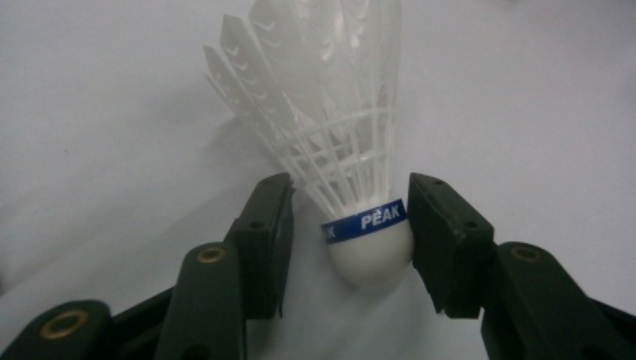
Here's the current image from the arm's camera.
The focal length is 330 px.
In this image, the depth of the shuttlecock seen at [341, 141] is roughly 9 centimetres.
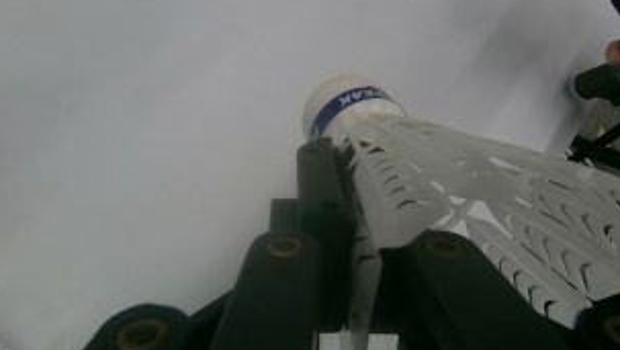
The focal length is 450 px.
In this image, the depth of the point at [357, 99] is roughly 15 centimetres.
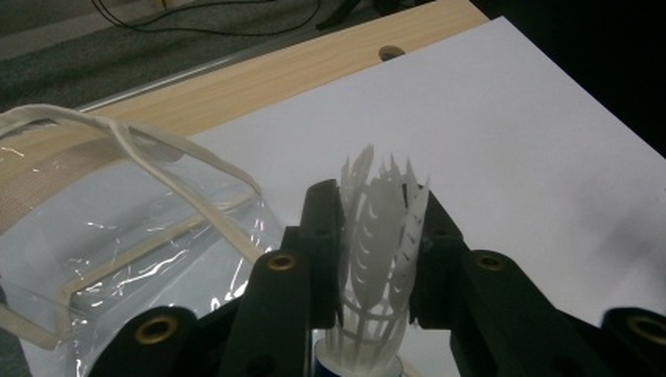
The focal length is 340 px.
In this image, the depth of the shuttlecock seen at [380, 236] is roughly 9 centimetres.
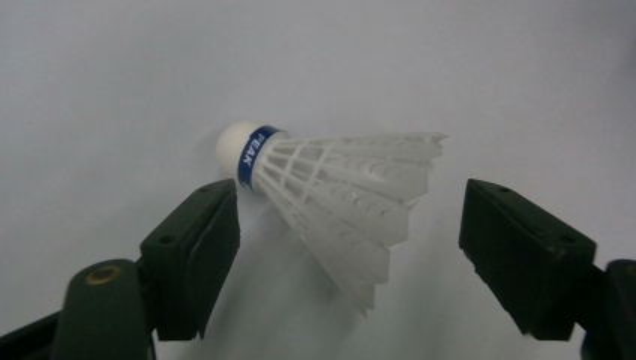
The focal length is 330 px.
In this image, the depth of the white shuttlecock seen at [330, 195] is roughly 10 centimetres.
